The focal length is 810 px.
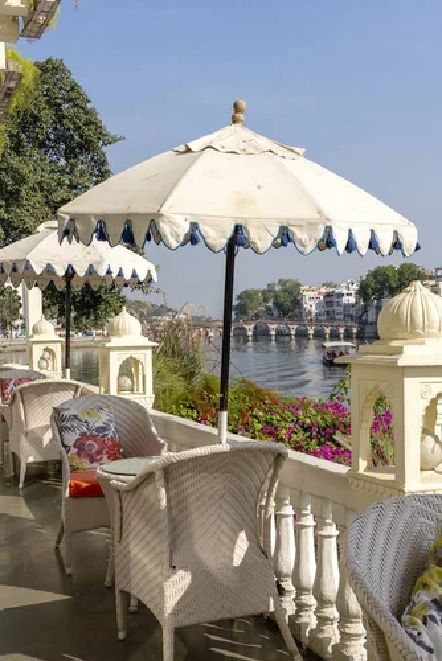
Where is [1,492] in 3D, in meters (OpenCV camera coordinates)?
(-1.71, 1.26, 6.29)

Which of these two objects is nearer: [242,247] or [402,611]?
[402,611]

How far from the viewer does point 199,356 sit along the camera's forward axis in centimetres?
860

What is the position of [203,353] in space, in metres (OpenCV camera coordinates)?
(-0.19, 0.25, 8.66)

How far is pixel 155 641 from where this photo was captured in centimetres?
335

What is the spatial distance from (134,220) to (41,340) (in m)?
8.12

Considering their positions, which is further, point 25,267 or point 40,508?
point 25,267

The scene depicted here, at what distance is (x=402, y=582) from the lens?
1.96 m

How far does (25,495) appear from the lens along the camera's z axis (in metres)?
6.17

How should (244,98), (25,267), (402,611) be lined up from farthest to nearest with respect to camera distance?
(25,267)
(244,98)
(402,611)

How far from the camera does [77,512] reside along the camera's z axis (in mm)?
4300

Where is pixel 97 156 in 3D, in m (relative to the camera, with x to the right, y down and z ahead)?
(-3.72, -5.23, 24.24)

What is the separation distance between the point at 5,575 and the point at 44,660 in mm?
1107

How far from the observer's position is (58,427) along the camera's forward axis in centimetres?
462

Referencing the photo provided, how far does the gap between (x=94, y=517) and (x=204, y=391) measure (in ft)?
11.3

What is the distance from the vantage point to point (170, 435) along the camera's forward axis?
216 inches

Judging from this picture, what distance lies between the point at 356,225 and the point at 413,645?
1760 mm

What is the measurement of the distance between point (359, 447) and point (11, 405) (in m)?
4.41

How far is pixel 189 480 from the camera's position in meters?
3.06

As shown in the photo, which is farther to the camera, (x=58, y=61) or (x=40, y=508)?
(x=58, y=61)

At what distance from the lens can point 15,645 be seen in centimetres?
331

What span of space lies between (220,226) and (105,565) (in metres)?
2.35

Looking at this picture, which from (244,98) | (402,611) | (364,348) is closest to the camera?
(402,611)
